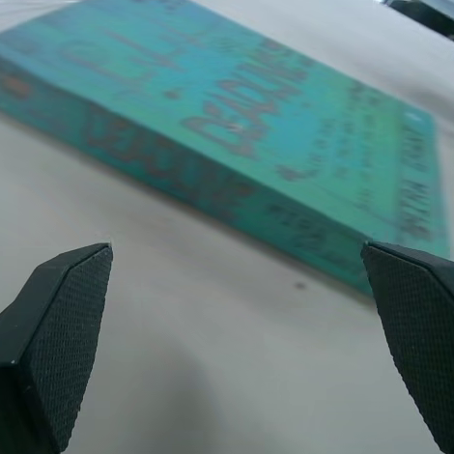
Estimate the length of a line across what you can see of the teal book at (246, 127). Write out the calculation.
True size ≈ 22.1 cm
Opposite edges: (30, 20), (445, 227)
Size in the image = √((445 - 30)² + (227 - 20)²) = 464 px
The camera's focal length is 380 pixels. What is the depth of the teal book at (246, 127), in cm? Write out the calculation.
Distance = focal length × true size / size in the image = 380 × 22.1 / 464 = 18.1 cm
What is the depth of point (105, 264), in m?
0.10
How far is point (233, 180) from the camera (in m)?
0.16
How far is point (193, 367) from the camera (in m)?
0.12
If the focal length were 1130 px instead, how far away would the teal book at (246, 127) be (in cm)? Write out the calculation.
Distance = focal length × true size / size in the image = 1130 × 22.1 / 464 = 53.8 cm
